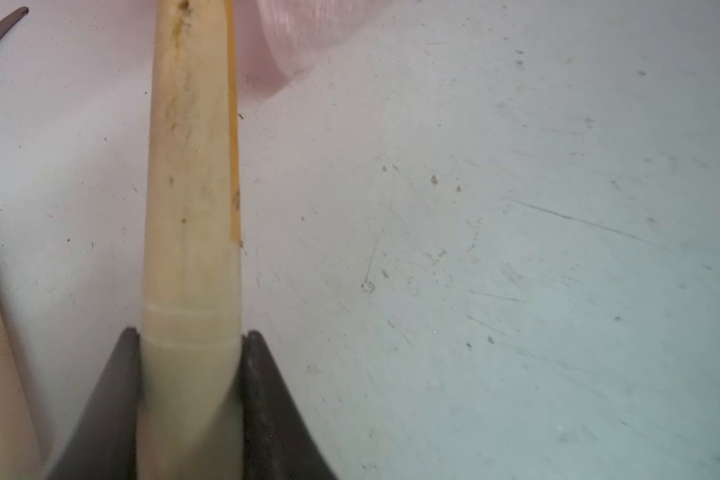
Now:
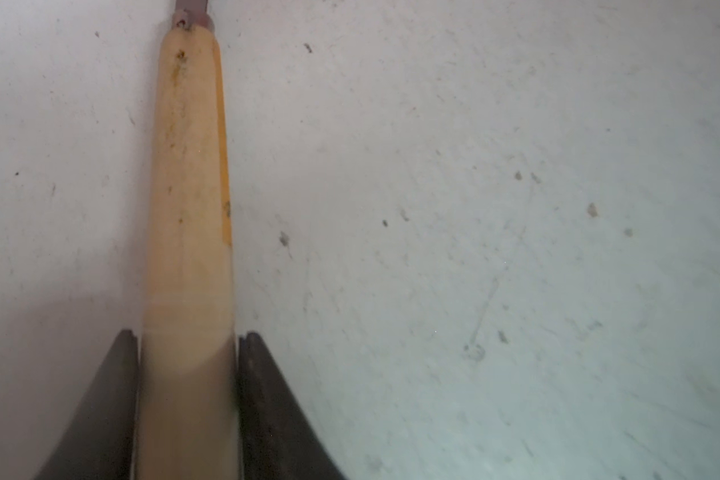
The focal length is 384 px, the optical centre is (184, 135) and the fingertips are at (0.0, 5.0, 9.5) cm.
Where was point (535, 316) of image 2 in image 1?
[404, 256]
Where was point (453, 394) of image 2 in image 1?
[357, 316]
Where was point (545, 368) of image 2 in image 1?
[414, 287]
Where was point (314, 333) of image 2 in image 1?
[266, 298]
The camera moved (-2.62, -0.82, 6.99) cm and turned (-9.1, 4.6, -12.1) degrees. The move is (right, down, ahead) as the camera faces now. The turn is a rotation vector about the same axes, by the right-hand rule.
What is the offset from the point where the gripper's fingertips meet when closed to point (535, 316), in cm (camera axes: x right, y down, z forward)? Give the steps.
In image 1: (404, 256)
Lens distortion: small
Without the rotation = (404, 256) rotated by (9.1, -4.6, 12.1) degrees = (335, 225)
Disparity in x = 335 - 535 = -200 px
Pixels from centre = 335 - 184 = 151 px
Depth = (focal length * move right - pixels from centre * move ahead) / disparity = (384 * (-2.62) - 151 * 6.99) / (-200) = (-1006.08 - 1055.49) / (-200) = -2061.57 / (-200) = 10.3 cm
Right of the camera: about 9.5 cm
Down from the camera: about 4.6 cm
Offset = (right, down, depth) - fingertips = (9.5, 4.6, 10.3) - (0.0, 5.0, 9.5) = (9.5, -0.4, 0.8) cm
Between the fingers? no
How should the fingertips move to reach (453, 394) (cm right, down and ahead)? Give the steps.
In image 1: (357, 316)
Lens distortion: small
Without the rotation = (357, 316) rotated by (9.1, -4.6, 12.1) degrees = (280, 268)
Disparity in x = 280 - 453 = -173 px
Pixels from centre = 280 - 184 = 96 px
Depth = (focal length * move right - pixels from centre * move ahead) / disparity = (384 * (-2.62) - 96 * 6.99) / (-173) = (-1006.08 - 671.04) / (-173) = -1677.12 / (-173) = 9.7 cm
Right of the camera: about 6.8 cm
Down from the camera: about 6.2 cm
Offset = (right, down, depth) - fingertips = (6.8, 6.2, 9.7) - (0.0, 5.0, 9.5) = (6.8, 1.2, 0.2) cm
Between the fingers? no
